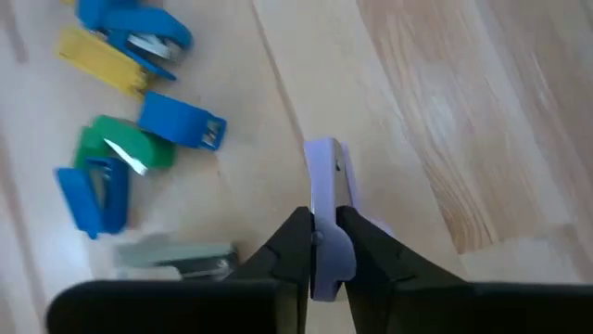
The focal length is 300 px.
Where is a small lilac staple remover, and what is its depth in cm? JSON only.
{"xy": [323, 200], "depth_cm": 9.8}
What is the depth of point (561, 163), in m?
0.118
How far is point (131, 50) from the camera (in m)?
0.145
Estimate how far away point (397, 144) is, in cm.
13.1
